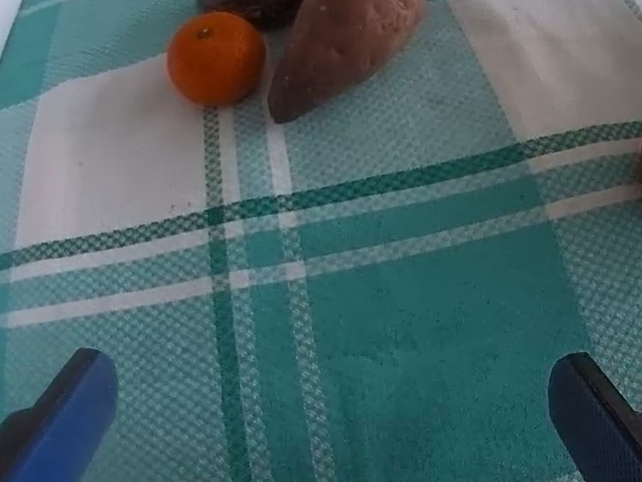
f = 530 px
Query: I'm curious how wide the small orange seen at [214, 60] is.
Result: 3.4cm
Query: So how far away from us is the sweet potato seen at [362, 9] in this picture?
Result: 15.8cm
